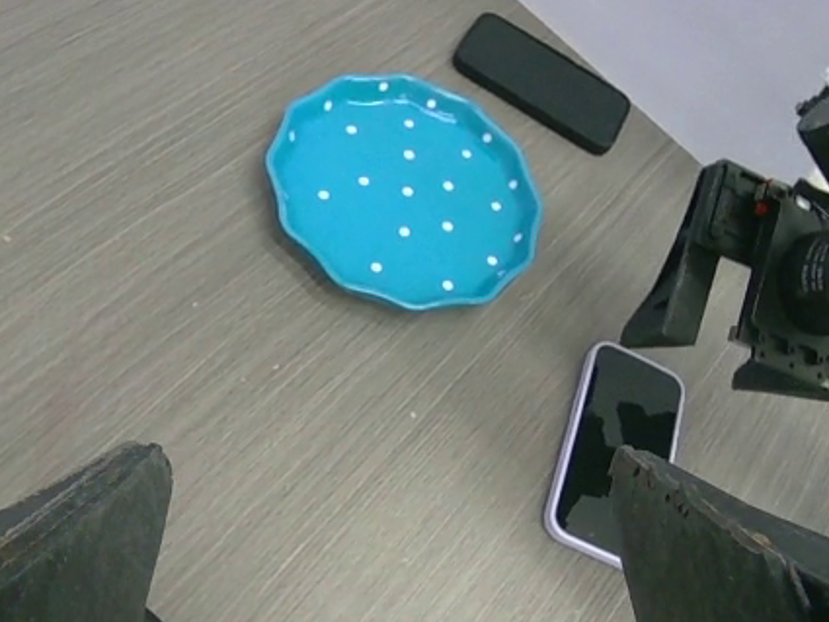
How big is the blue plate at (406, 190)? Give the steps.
Real span ~ 19.3 cm
Endpoints: (309, 96), (502, 289)
Apparent span = sqrt((502 - 309)**2 + (289 - 96)**2) = 273 px
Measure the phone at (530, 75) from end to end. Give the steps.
Real span ~ 14.9 cm
Endpoints: (466, 35), (619, 130)
Apparent span = sqrt((619 - 466)**2 + (130 - 35)**2) = 180 px
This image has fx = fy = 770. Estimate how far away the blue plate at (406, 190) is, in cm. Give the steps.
Distance = focal length * real span / apparent span = 770 * 19.3 / 273 = 54.4 cm
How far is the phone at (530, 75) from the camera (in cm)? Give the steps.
Distance = focal length * real span / apparent span = 770 * 14.9 / 180 = 63.7 cm
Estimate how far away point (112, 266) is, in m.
0.468
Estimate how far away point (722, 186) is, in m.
0.411
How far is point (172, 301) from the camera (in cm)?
47.0
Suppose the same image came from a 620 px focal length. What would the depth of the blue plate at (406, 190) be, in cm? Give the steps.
Distance = focal length * real span / apparent span = 620 * 19.3 / 273 = 43.8 cm
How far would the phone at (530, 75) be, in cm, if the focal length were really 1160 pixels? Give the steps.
Distance = focal length * real span / apparent span = 1160 * 14.9 / 180 = 96.0 cm
